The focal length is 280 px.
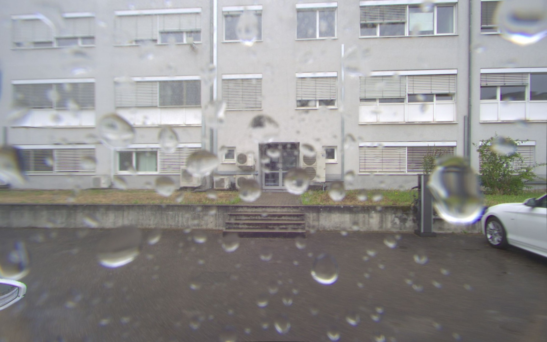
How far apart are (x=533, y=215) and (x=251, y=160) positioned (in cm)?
952

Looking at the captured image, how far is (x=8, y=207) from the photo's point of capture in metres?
8.00

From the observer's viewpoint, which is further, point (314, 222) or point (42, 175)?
point (42, 175)

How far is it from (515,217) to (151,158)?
44.9 feet

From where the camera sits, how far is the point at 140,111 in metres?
13.6

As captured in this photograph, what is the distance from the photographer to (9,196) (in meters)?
10.1

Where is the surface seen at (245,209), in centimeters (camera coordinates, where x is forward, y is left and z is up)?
(750, 76, -85)

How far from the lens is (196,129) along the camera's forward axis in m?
13.2

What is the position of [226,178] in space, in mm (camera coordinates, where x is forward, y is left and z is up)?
(12590, 2154, -101)

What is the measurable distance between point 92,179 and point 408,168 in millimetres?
14604

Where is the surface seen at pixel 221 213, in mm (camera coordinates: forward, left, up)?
(7545, 1418, -954)

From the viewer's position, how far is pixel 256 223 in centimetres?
694

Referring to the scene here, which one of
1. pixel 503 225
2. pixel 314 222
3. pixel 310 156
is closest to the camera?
pixel 503 225

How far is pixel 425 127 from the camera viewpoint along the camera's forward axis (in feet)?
40.9

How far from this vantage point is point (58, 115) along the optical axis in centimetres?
1385

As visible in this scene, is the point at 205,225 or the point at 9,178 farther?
the point at 9,178

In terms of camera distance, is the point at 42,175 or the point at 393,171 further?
the point at 42,175

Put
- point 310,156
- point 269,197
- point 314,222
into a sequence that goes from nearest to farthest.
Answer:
point 314,222 → point 269,197 → point 310,156

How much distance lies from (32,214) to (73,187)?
646 cm

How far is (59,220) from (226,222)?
494cm

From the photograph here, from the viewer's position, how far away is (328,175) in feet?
41.8

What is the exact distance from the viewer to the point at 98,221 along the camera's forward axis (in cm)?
779

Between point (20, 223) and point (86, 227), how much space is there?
86.2 inches
